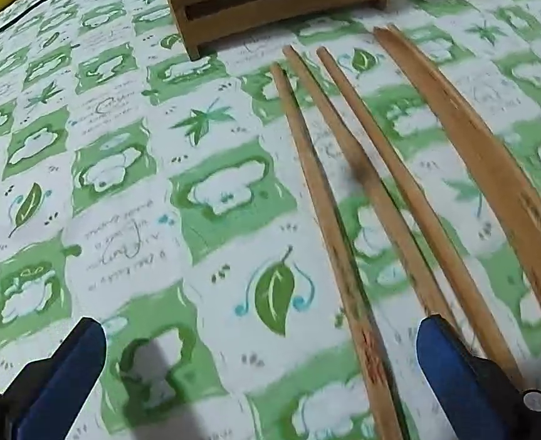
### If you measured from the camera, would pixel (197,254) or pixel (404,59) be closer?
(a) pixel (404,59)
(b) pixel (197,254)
(b) pixel (197,254)

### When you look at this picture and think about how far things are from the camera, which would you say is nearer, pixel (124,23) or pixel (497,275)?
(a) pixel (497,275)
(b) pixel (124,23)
(a) pixel (497,275)

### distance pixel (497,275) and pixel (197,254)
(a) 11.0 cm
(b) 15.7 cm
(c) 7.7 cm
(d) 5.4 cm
(a) 11.0 cm

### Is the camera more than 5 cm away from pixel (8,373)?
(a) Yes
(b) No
(a) Yes

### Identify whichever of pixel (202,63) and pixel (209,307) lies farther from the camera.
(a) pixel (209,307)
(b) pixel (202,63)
(b) pixel (202,63)

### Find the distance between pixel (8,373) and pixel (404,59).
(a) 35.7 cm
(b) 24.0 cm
(b) 24.0 cm

